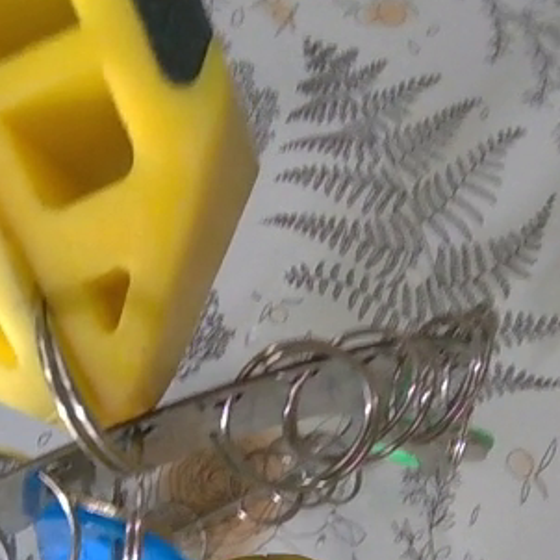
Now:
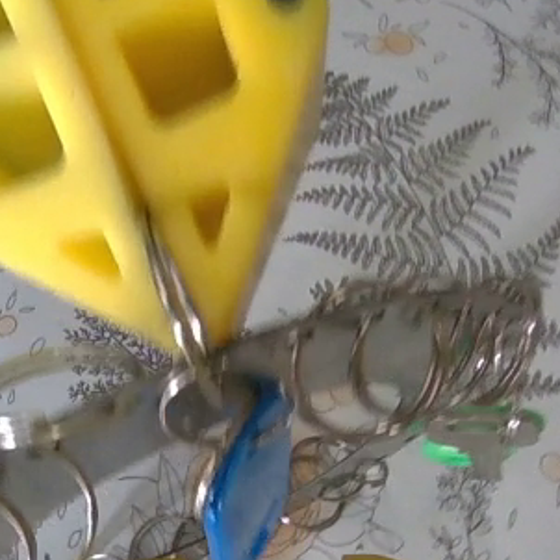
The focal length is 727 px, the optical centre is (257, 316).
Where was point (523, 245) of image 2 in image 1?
[506, 234]
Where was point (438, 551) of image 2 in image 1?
[399, 545]
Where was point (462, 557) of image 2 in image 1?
[422, 551]
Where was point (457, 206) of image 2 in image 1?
[440, 191]
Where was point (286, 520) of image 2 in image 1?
[243, 515]
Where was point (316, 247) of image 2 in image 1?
[293, 230]
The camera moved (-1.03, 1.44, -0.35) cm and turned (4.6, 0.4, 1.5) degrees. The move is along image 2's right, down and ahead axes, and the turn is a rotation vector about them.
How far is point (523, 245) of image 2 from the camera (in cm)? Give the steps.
In image 1: (506, 234)
Lens distortion: small
With the camera's turn undone = (506, 234) rotated by (-4.6, -0.4, -1.5) degrees = (497, 286)
Shift in y = 286 - 245 = 41 px
Pixels from centre = 286 - 316 = -30 px
Depth = (focal length × move down - pixels from centre × move ahead) / shift = (727 × 1.44 - (-30) × (-0.35)) / 41 = (1046.88 - 10.5) / 41 = 1036.38 / 41 = 25.3 cm
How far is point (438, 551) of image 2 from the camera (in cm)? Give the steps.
In image 1: (399, 545)
Lens distortion: small
With the camera's turn undone = (399, 545) rotated by (-4.6, -0.4, -1.5) degrees = (405, 607)
Shift in y = 607 - 551 = 56 px
Pixels from centre = 607 - 316 = 291 px
Depth = (focal length × move down - pixels from centre × move ahead) / shift = (727 × 1.44 - 291 × (-0.35)) / 56 = (1046.88 - (-101.85)) / 56 = 1148.73 / 56 = 20.5 cm
